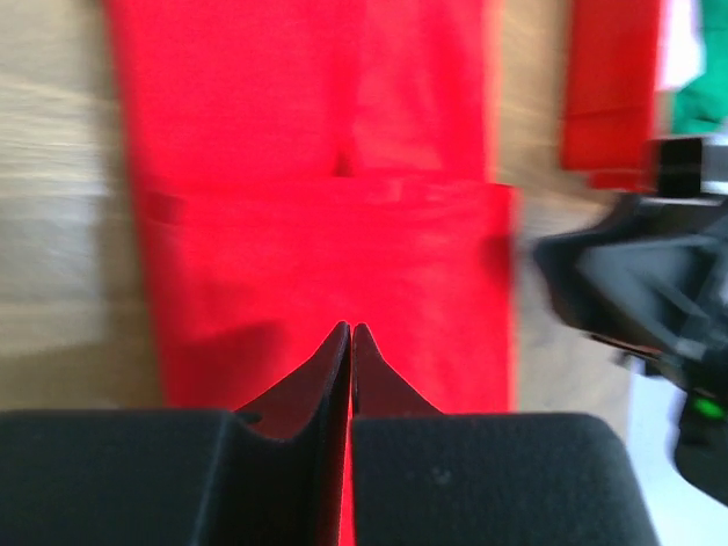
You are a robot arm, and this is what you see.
> Of the spot at (624,319) and the spot at (179,503), which lies nearer to the camera?
the spot at (179,503)
> I want the one farther from the camera, the spot at (589,395) or the spot at (226,146).
the spot at (589,395)
> need distance the spot at (624,319) to the spot at (199,13)
Report lengths in centimetres.
23.2 centimeters
> What depth would a depth sensor at the camera report for the spot at (401,288) in centimetres?
21.5 centimeters
> Please tell me the depth of the spot at (199,13) as seen from the camera. Report lengths in centimetres.
14.5 centimeters
> Next, the distance between the spot at (589,395) and the spot at (401,288). Report lengths in centimetres.
40.8 centimeters
